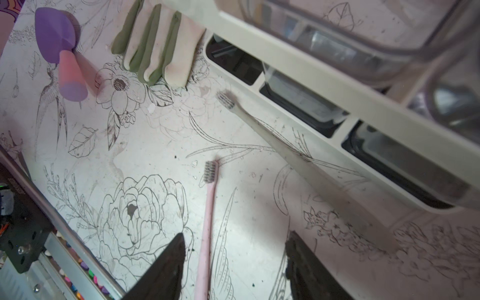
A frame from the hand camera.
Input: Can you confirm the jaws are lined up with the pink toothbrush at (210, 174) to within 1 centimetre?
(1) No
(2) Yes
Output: 1
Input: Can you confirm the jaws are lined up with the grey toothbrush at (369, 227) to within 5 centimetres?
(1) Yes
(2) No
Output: 2
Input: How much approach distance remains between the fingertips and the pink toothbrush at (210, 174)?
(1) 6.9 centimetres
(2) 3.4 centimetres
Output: 1
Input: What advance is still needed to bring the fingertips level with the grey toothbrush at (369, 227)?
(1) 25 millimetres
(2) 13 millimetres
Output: 1
